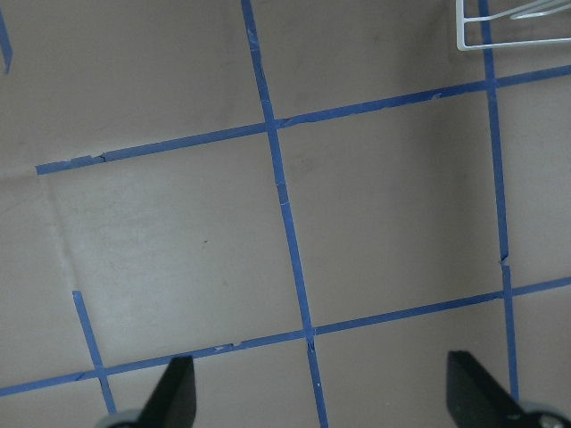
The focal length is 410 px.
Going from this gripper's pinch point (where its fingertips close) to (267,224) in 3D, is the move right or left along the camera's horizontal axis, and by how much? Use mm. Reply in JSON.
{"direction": "left", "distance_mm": 34}

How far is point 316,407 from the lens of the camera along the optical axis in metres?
0.507

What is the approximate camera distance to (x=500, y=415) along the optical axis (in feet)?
0.357

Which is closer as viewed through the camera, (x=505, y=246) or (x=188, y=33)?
(x=188, y=33)

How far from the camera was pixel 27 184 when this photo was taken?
43.9 cm

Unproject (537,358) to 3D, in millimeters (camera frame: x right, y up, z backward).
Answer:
(308, -179, -509)

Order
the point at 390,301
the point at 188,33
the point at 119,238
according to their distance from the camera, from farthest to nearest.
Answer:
1. the point at 390,301
2. the point at 119,238
3. the point at 188,33

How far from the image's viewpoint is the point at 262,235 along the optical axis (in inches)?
18.20

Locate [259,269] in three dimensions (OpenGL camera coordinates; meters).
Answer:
(-0.032, -0.063, -0.470)

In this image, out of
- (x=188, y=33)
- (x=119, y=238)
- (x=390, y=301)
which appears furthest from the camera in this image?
(x=390, y=301)

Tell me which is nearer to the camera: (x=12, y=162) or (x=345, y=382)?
(x=12, y=162)

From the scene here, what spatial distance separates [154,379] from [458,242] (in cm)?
38.8

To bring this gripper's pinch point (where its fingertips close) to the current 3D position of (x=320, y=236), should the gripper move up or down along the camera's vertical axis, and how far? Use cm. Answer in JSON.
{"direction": "up", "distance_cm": 3.2}

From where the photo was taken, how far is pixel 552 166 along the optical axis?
462 millimetres

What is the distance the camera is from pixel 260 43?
422mm

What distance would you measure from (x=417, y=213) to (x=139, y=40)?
0.346 m

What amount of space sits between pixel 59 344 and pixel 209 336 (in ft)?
0.563

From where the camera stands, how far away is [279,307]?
0.480m

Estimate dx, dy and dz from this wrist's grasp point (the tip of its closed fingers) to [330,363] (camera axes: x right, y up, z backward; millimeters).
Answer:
(40, -121, -336)

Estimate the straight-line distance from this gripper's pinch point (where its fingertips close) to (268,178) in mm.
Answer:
307

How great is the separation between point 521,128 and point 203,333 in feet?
1.386

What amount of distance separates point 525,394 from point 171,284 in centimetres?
45.6

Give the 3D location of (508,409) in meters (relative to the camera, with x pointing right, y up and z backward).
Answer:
(0.058, -0.052, -0.109)

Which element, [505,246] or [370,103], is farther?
[505,246]

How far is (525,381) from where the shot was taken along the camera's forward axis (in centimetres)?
51.4

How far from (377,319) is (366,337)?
2.6 centimetres

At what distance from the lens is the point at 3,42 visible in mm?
410
